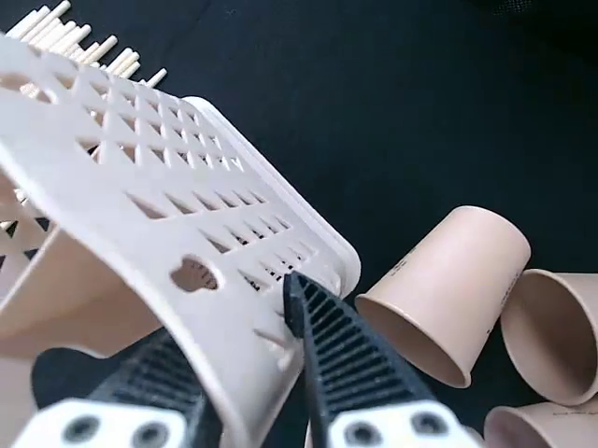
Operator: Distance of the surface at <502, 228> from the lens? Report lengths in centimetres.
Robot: 24.7 centimetres
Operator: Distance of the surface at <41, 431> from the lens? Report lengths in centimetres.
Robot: 7.1 centimetres
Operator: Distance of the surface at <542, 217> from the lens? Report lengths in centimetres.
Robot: 29.1 centimetres
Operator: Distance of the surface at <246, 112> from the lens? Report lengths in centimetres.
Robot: 31.3 centimetres
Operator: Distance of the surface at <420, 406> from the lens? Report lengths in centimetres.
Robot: 8.0 centimetres
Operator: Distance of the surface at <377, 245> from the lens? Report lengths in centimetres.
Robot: 29.1 centimetres
